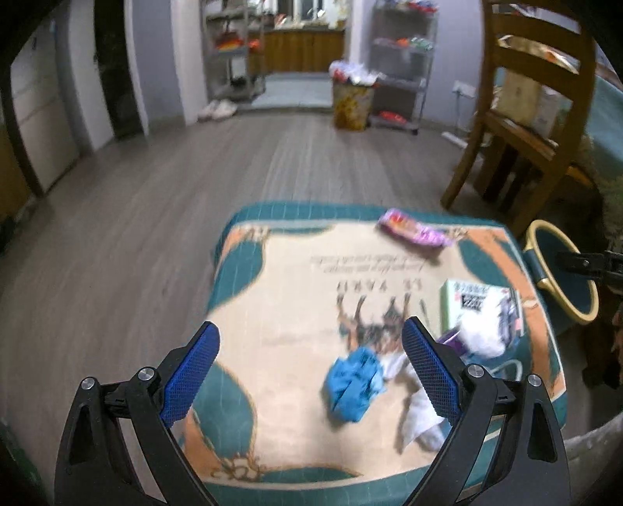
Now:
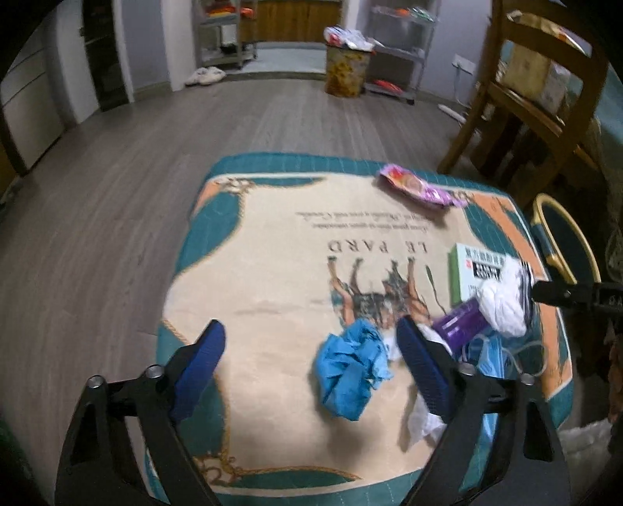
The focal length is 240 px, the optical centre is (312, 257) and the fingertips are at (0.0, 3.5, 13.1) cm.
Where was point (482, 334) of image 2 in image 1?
[465, 355]
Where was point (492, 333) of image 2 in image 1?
[471, 355]
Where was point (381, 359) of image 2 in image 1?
[377, 376]
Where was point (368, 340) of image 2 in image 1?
[368, 362]
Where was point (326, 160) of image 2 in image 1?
[334, 209]
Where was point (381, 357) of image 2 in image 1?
[377, 375]
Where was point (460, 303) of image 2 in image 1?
[448, 331]
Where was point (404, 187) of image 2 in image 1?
[402, 231]
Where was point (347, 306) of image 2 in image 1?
[352, 336]
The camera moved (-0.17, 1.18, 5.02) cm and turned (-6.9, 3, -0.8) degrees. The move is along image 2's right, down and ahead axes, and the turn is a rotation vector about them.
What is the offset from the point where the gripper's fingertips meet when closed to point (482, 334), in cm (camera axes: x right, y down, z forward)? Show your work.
In image 1: (465, 355)
Lens distortion: too large to triangulate
Depth by eye: about 15.4 cm
Right of the camera: about 14.0 cm
Down from the camera: about 6.3 cm
From the fingertips = (right, down, depth) - fingertips = (14.0, 6.3, 15.4) - (0.0, 3.5, 13.1) = (14.0, 2.8, 2.3) cm
Would closing now pinch that exact spot? no
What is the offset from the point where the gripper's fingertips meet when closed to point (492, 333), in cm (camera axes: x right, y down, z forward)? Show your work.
In image 1: (471, 355)
Lens distortion: too large to triangulate
Depth by eye: about 14.6 cm
Right of the camera: about 14.5 cm
Down from the camera: about 6.1 cm
From the fingertips = (right, down, depth) - fingertips = (14.5, 6.1, 14.6) - (0.0, 3.5, 13.1) = (14.5, 2.6, 1.5) cm
Would closing now pinch that exact spot? no
